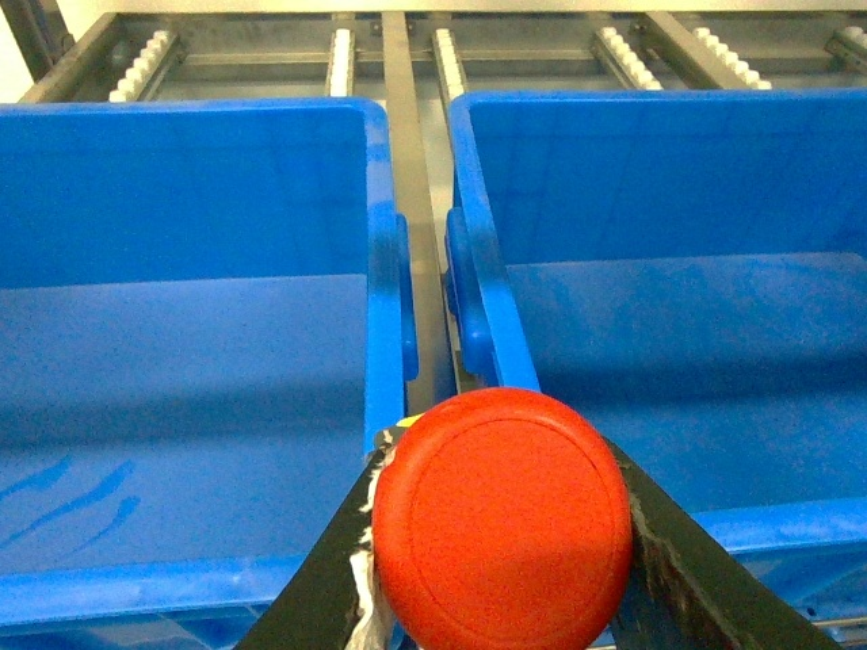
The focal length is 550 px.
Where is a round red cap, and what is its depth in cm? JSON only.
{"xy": [504, 528], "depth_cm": 7.0}
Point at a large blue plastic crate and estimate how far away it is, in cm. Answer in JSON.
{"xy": [209, 328], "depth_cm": 43.8}
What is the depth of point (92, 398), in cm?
39.7
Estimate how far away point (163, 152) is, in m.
0.379
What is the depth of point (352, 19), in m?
0.893
